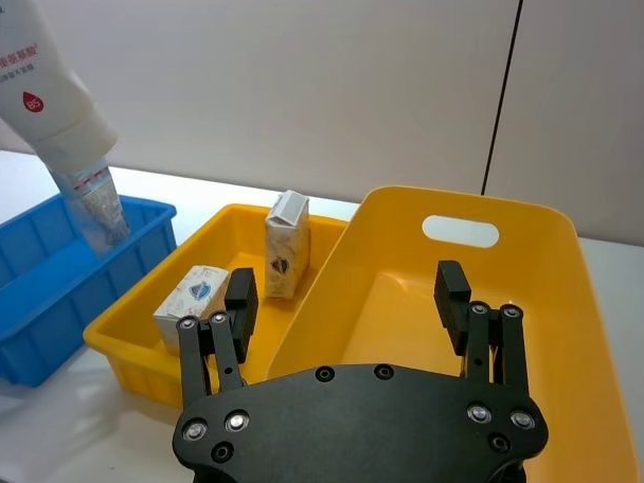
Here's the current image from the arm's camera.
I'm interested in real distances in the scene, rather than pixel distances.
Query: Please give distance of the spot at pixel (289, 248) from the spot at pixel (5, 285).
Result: Approximately 0.35 m.
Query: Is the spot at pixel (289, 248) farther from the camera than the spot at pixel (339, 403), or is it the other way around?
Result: The spot at pixel (289, 248).
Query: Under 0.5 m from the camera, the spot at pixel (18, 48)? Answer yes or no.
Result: Yes.
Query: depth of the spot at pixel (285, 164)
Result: Approximately 0.63 m.
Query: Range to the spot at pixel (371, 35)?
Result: Approximately 0.48 m.
